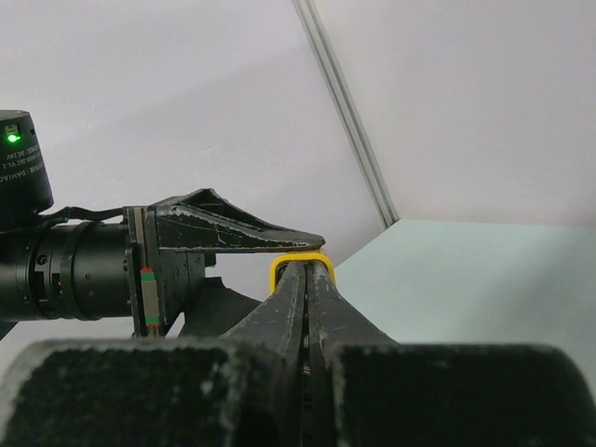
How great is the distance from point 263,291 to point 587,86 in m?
0.639

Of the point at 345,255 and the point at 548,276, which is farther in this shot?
the point at 345,255

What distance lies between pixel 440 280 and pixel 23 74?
2.368 feet

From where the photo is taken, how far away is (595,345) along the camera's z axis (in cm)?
40.3

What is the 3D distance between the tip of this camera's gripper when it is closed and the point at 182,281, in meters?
0.103

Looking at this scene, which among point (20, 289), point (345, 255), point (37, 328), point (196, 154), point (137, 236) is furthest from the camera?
point (345, 255)

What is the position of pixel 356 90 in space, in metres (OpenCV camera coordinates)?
(0.126, -0.287, 0.863)

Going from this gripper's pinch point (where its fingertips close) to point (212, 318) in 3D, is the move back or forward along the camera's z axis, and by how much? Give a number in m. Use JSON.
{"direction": "forward", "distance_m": 0.076}

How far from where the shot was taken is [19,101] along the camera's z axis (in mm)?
616

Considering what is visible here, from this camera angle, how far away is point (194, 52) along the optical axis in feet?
2.438

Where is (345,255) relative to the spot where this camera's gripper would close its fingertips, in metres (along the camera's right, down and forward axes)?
(0.109, 0.057, 0.786)

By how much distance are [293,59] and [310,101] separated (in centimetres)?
9.4

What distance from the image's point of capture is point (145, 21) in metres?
0.698

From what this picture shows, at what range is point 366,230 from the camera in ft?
3.160

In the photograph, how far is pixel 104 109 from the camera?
0.674 meters

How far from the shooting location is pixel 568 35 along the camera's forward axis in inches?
19.82

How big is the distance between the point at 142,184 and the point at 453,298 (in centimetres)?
54.7

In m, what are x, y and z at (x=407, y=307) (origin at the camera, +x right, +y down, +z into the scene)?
(0.168, 0.129, 0.608)

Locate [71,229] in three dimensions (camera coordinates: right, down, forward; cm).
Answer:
(-13.0, 0.3, 23.1)

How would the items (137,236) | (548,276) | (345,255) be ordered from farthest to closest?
(345,255) > (548,276) > (137,236)

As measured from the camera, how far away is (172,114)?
729 millimetres

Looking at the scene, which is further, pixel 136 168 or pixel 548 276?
pixel 136 168

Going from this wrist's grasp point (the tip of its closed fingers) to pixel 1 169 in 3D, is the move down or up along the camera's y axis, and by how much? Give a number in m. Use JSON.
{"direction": "up", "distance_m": 0.045}

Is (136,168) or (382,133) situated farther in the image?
(382,133)

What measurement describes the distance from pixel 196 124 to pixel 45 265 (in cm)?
57.4

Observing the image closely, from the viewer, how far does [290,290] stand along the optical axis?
11.2 centimetres

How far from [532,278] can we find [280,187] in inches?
19.46
